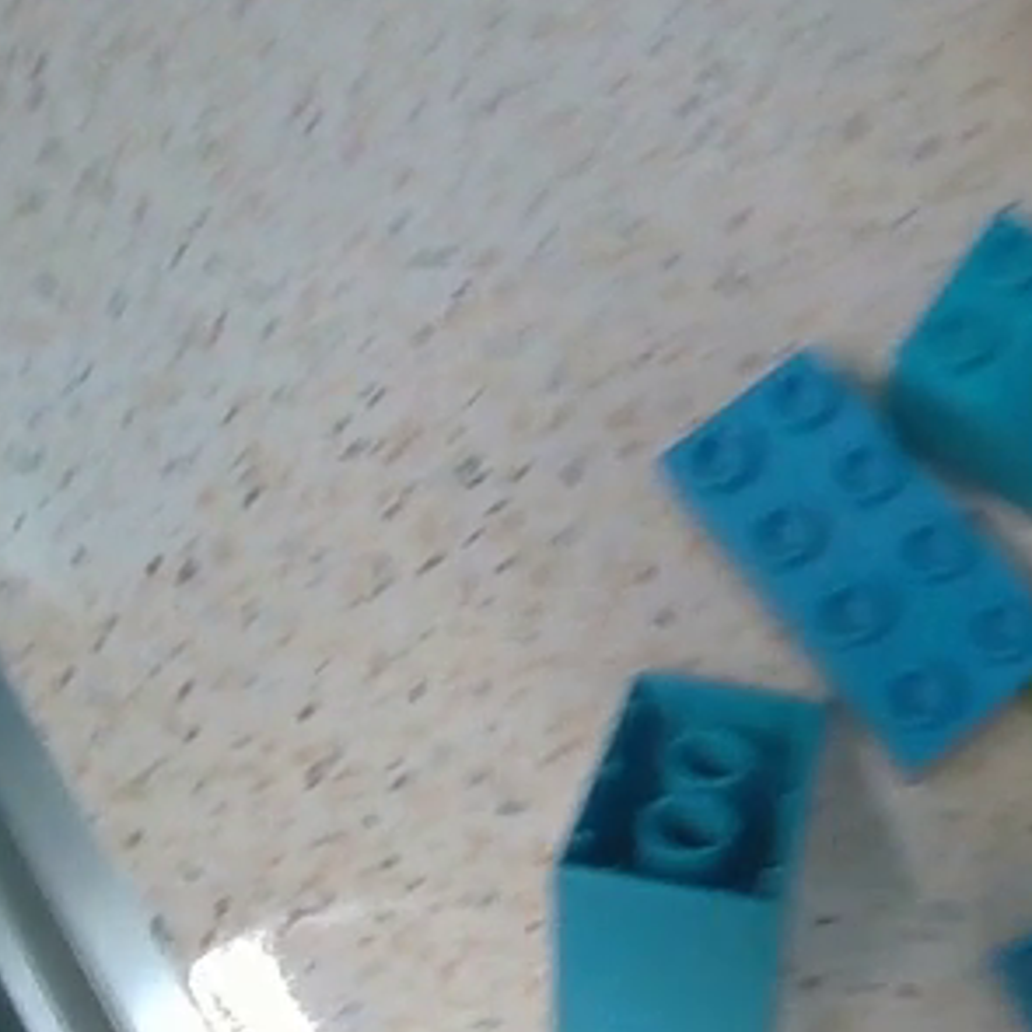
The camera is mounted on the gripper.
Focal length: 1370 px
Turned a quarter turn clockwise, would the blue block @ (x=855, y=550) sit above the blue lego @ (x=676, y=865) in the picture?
no
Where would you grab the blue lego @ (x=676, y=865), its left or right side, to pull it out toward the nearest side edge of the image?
right
